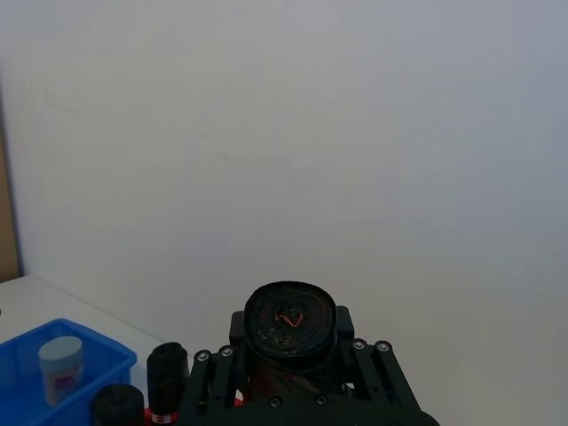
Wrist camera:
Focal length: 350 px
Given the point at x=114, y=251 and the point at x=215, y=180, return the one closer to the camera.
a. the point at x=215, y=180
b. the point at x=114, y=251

a.

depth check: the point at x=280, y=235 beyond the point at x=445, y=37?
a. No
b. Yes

b.

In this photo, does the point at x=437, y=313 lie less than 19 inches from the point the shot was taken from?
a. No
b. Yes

b.

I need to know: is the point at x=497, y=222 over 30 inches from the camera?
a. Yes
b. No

b.

